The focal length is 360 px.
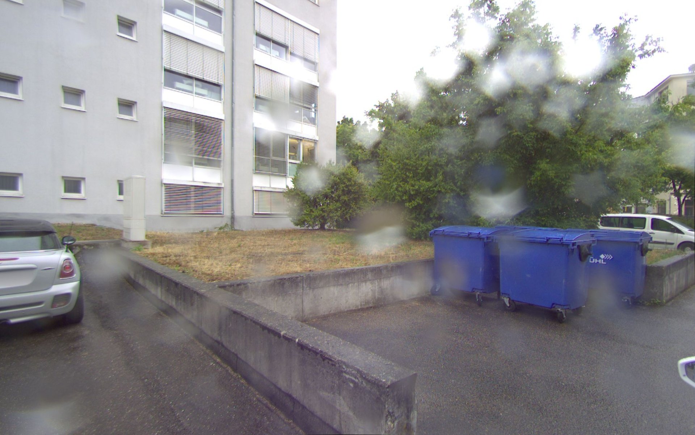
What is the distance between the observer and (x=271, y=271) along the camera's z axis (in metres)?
5.30

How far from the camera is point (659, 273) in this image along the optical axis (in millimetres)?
6595

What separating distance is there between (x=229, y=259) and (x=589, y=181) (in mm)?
9989

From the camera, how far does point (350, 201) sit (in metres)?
16.0

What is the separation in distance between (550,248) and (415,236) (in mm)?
6770

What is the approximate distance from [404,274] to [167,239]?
6.98 meters

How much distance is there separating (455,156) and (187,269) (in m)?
8.62

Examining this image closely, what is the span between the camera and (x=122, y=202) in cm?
919

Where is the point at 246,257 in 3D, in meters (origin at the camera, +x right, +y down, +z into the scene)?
(-1.95, 0.67, 6.71)

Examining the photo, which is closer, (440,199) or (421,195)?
(440,199)

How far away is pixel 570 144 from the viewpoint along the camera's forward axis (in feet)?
31.4

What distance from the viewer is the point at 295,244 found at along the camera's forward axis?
951cm

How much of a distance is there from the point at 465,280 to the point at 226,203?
13599 mm

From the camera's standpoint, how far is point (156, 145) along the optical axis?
14.9m

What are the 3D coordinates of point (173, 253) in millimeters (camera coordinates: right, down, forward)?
(-3536, 644, 7156)

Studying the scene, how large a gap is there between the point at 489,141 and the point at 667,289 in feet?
18.0

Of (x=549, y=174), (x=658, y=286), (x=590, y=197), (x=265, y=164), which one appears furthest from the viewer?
(x=265, y=164)

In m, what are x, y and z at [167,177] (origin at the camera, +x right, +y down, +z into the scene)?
(-7.76, -1.74, 15.09)

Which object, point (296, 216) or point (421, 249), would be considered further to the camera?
point (296, 216)

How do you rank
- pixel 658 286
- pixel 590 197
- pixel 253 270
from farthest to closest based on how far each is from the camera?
1. pixel 590 197
2. pixel 658 286
3. pixel 253 270

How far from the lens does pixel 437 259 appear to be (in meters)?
6.90

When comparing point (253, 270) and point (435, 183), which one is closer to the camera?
point (253, 270)

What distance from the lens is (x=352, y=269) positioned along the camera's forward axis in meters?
5.68
